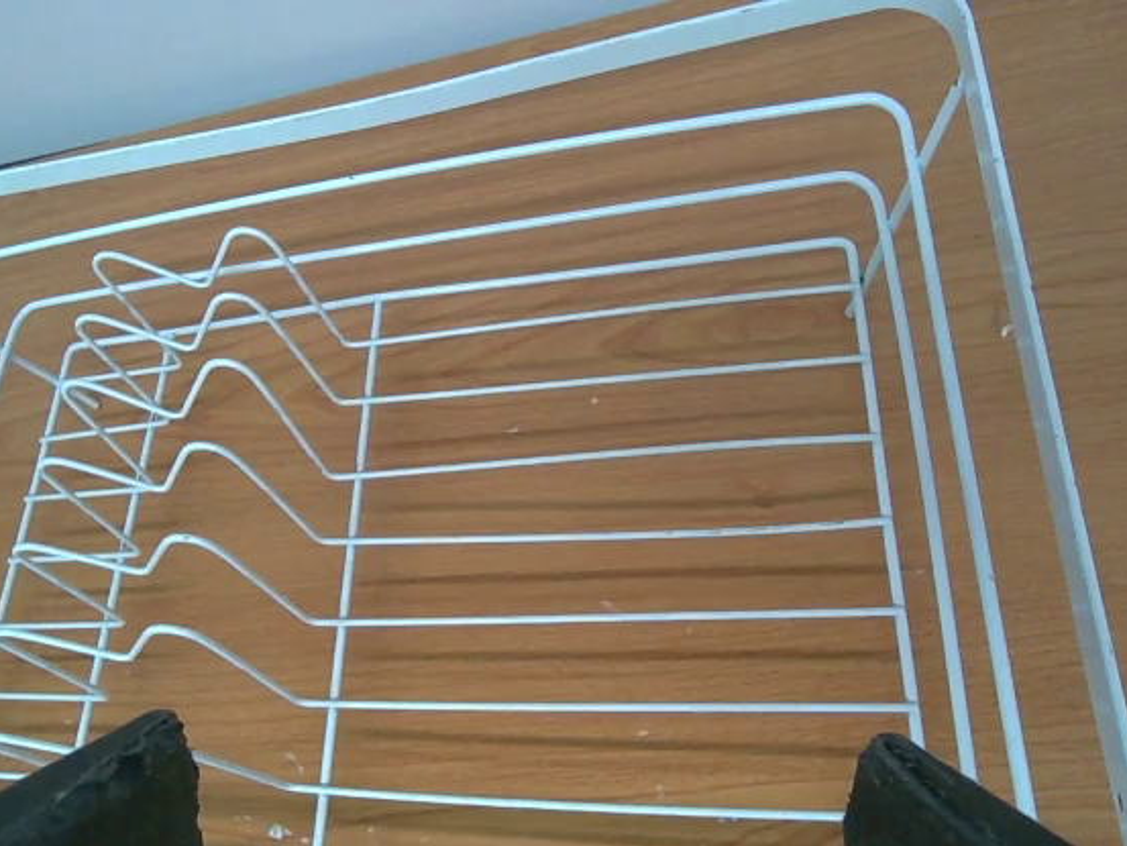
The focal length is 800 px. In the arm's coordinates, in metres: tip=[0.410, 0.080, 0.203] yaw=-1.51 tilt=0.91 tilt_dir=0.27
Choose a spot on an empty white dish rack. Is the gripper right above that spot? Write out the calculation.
Empty white dish rack: pixel (642, 469)
Where the gripper would land: (681, 801)
Error right in the image ~ -0.006 m
Error up in the image ~ 0.120 m
Image right, in the arm's axes = (cos(yaw), sin(yaw)) = (cos(-1.51), sin(-1.51)) = (0.061, -0.998)
Image up, in the arm's axes = (-sin(yaw), cos(yaw)) = (0.998, 0.061)
Move = error right * image right + error up * image up = -0.006 * (0.061, -0.998) + 0.120 * (0.998, 0.061) = (0.119, 0.013) m
Target = tip + move = (0.410, 0.080) + (0.119, 0.013) = (0.529, 0.093) m
Length of the move = sqrt(0.119**2 + 0.013**2) = 0.120 m
Lined up (within 0.02 m)? 0.120 >= 0.02, so no
